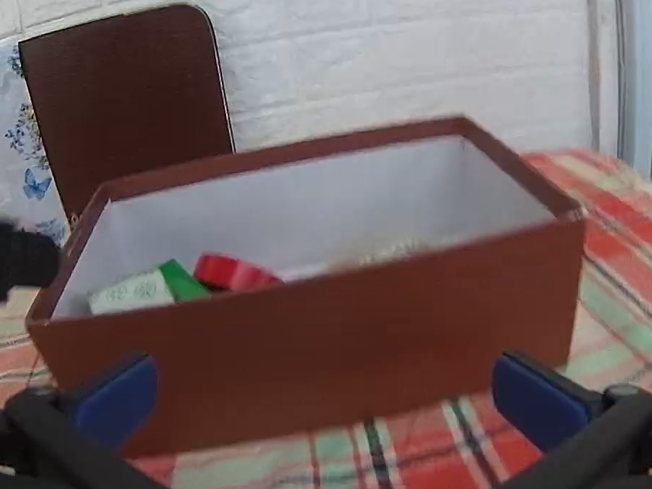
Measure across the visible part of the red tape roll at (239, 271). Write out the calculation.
True size ≈ 4.8 cm
Edge pixels: (193, 273), (272, 273)
Size in the image = 272 - 193 = 79 px
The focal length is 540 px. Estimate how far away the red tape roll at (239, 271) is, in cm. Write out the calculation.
Depth = focal length * true size / size in the image = 540 * 4.8 / 79 = 32.8 cm
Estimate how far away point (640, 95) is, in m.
0.591
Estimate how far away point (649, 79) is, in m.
0.586
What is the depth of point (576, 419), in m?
0.089
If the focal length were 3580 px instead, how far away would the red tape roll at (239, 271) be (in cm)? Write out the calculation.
Depth = focal length * true size / size in the image = 3580 * 4.8 / 79 = 217.5 cm
